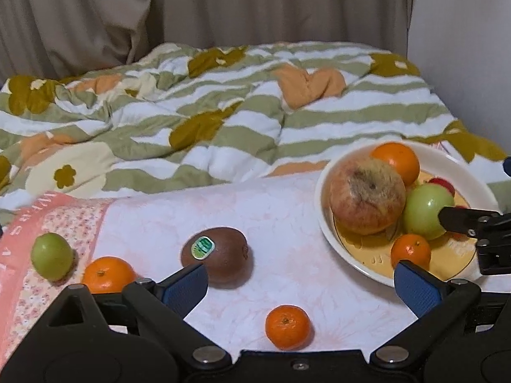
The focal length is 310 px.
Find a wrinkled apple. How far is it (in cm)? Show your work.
Pixel: (367, 190)
Edges: (367, 157), (367, 234)
Size in the image = 234 - 157 = 77 px
Real size ~ 7.0 cm
Distance from the camera = focal length * real size / size in the image = 310 * 7.0 / 77 = 28.2 cm
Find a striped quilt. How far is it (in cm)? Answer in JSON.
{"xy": [184, 117], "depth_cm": 78.6}
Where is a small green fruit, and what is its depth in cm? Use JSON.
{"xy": [52, 256], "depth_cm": 24.5}
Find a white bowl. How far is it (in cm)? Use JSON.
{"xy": [436, 162], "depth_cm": 35.2}
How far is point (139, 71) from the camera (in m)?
0.994
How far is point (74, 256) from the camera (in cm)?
28.4
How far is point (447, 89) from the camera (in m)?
1.024
